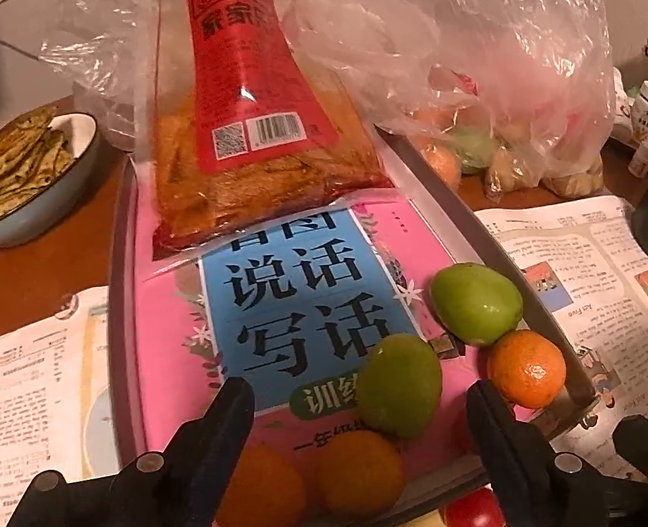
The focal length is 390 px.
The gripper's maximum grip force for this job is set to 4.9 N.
Q: What's the 3D distance the plastic bag at (x=498, y=61) to the green fruit at (x=400, y=385)? I need it in centimetres.
A: 23.3 centimeters
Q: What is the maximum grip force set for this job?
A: The maximum grip force is set to 4.9 N.
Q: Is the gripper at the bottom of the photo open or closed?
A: It is open.
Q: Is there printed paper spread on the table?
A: Yes, sheets of printed paper are lying on the table.
Q: How far is the red tomato at (x=476, y=514) from me, looking through this camera? I need it in centimetres.
A: 13.2 centimeters
Q: From the camera's point of view, is the tray at (x=117, y=294) more than 10 centimeters away?
A: yes
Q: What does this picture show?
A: A black gripper reaches over a tray holding a book, some fruit and a packaged food item, with newspapers, plastic bags and a bowl of food on the table around it.
Q: whether the red snack bag at (x=246, y=105) is farther from the viewer than the green fruit at (x=400, y=385)
A: yes
